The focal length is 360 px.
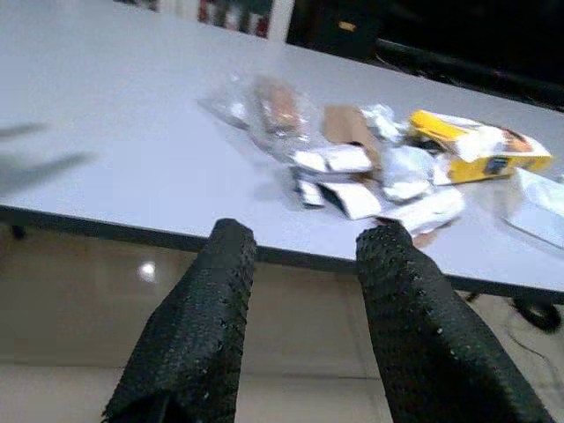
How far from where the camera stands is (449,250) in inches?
12.22

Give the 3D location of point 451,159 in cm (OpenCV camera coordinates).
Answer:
(19.4, -5.3, 40.8)

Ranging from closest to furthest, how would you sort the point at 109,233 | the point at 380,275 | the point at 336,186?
1. the point at 380,275
2. the point at 109,233
3. the point at 336,186

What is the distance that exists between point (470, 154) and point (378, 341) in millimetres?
365

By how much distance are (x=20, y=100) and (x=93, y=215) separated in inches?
7.50

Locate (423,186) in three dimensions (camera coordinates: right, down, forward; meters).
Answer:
(0.139, -0.020, 0.351)

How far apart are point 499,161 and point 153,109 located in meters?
0.416

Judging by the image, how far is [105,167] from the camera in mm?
286

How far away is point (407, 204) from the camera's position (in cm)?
34.9

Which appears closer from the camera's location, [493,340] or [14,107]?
[493,340]

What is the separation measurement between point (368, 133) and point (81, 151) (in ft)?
1.089

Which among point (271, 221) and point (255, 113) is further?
point (255, 113)

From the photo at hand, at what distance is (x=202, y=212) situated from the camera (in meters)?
0.271

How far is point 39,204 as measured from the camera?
23.7 centimetres

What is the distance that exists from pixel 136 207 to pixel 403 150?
244 mm

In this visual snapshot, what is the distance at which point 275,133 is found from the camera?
14.47 inches

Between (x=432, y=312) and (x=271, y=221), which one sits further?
(x=271, y=221)

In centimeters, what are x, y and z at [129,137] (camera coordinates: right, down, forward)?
(-14.1, -6.5, 33.3)

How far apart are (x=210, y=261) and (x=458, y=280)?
268 mm

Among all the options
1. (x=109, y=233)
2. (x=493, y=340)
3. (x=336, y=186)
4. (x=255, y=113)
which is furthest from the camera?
(x=255, y=113)

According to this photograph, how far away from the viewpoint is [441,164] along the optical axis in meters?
0.412

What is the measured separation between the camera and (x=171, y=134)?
0.358m

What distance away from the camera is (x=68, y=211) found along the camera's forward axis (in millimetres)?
238
